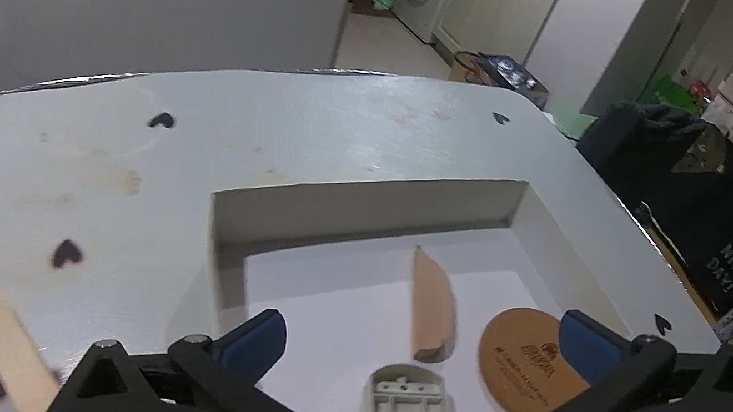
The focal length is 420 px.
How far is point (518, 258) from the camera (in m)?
0.371
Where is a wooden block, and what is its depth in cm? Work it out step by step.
Position in the image: (433, 314)
Edge pixels: (412, 304), (454, 304)
Span in the image = 454 − 412 = 42 px
Physical span ≈ 3.0 cm
Distance = focal length × physical span / span in the image = 420 × 3.0 / 42 = 30.0 cm
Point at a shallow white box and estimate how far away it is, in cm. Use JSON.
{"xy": [322, 254], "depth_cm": 30.3}
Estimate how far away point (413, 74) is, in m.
2.262
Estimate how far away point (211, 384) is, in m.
0.071
